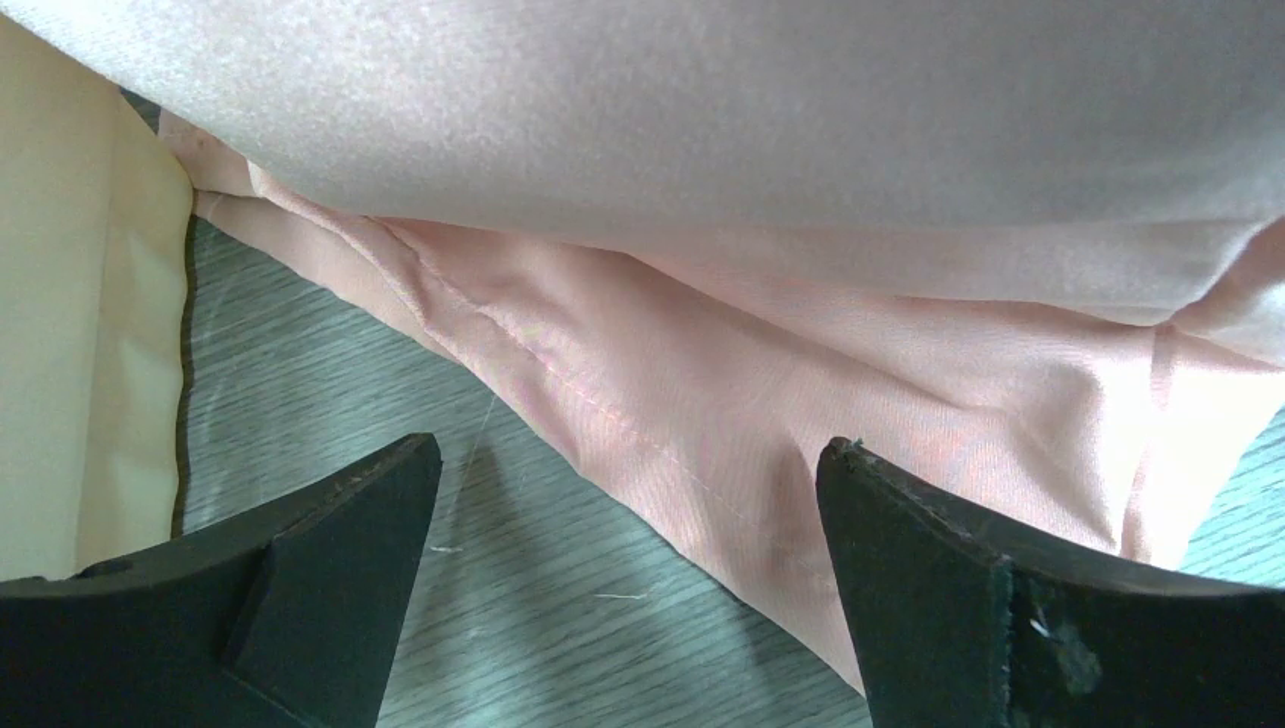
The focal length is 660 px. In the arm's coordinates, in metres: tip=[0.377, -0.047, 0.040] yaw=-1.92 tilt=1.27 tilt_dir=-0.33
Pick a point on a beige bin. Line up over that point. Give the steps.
Beige bin: at (105, 433)
Going straight down, the gripper lands at: (627, 471)
Error right in the image: about -0.128 m
Error up in the image: about 0.007 m
Image right, in the arm's axes = (cos(yaw), sin(yaw)) = (cos(-1.92), sin(-1.92)) = (-0.342, -0.940)
Image up, in the arm's axes = (-sin(yaw), cos(yaw)) = (0.940, -0.342)
Move = error right * image right + error up * image up = -0.128 * (-0.342, -0.940) + 0.007 * (0.940, -0.342) = (0.050, 0.118) m
New position = tip + move = (0.377, -0.047) + (0.050, 0.118) = (0.427, 0.071) m
Length of the move = sqrt(0.050^2 + 0.118^2) = 0.128 m
Lined up to begin with (within 0.02 m)? 0.128 >= 0.02, so no
